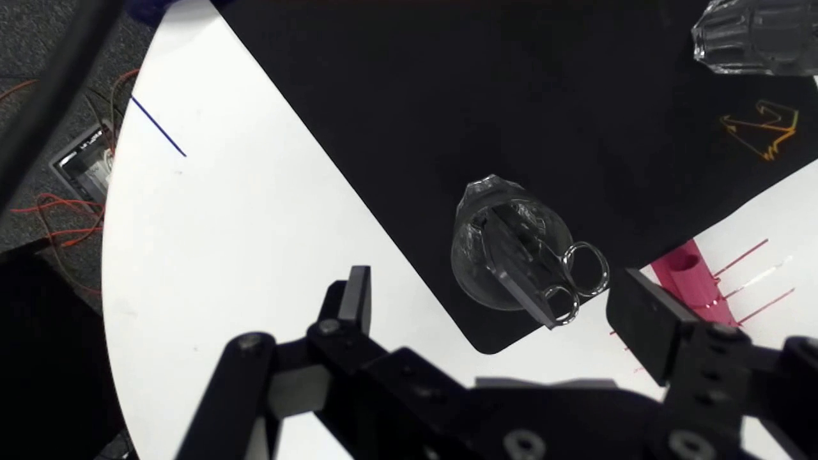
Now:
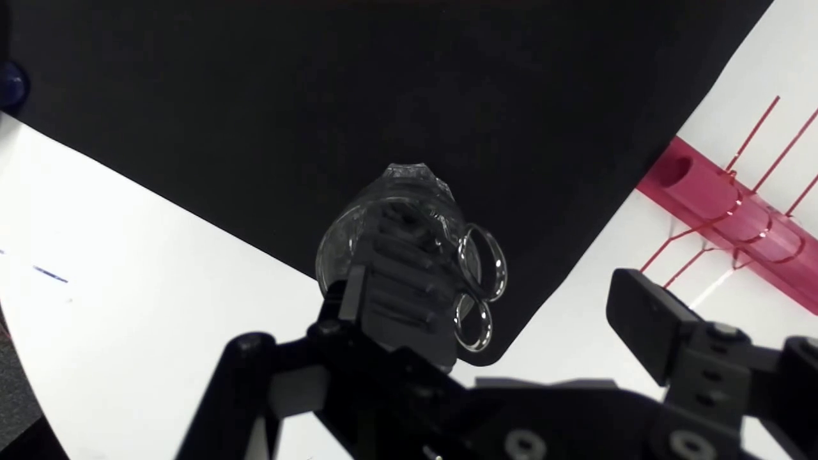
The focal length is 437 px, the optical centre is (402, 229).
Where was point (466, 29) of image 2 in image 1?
[589, 101]
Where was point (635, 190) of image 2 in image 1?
[650, 265]
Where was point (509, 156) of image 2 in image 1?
[576, 204]
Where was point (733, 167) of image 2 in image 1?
[719, 276]
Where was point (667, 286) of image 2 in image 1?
hidden
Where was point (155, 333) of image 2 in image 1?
[238, 226]
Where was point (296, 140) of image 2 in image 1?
[429, 125]
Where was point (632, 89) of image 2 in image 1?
[679, 193]
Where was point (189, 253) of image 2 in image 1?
[300, 175]
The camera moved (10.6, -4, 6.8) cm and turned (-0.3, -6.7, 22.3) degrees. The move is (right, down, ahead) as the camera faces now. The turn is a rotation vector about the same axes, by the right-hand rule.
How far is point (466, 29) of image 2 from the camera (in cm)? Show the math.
Match in image 1: (589, 101)
Lens distortion: small
Without the rotation = (589, 101) rotated by (0.3, 6.7, -22.3) degrees = (584, 17)
Disparity in x = 584 − 466 = 118 px
Pixels from centre = 584 − 402 = 182 px
Depth = (focal length × move right − pixels from centre × move ahead) / disparity = (437 × 10.6 − 182 × 6.8) / 118 = (4632.2 − 1237.6) / 118 = 3394.6 / 118 = 28.8 cm
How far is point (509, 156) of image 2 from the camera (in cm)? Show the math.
Match in image 1: (576, 204)
Lens distortion: small
Without the rotation = (576, 204) rotated by (0.3, 6.7, -22.3) degrees = (612, 123)
Disparity in x = 612 − 509 = 103 px
Pixels from centre = 612 − 402 = 210 px
Depth = (focal length × move right − pixels from centre × move ahead) / disparity = (437 × 10.6 − 210 × 6.8) / 103 = (4632.2 − 1428) / 103 = 3204.2 / 103 = 31.1 cm
